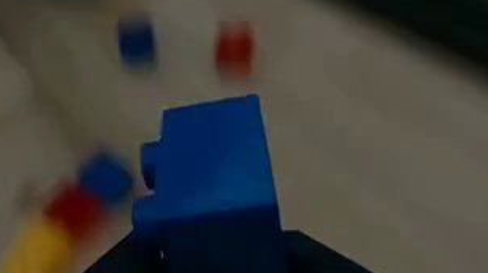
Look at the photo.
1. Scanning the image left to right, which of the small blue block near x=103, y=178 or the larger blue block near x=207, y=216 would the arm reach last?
the larger blue block
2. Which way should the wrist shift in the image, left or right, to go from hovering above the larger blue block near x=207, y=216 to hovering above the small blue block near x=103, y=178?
left
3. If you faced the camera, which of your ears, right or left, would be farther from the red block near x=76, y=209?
left
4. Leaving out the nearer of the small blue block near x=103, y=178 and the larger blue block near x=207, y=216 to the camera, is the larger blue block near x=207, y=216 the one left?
no
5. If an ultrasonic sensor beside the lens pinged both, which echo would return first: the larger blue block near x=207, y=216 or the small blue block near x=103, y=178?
the larger blue block
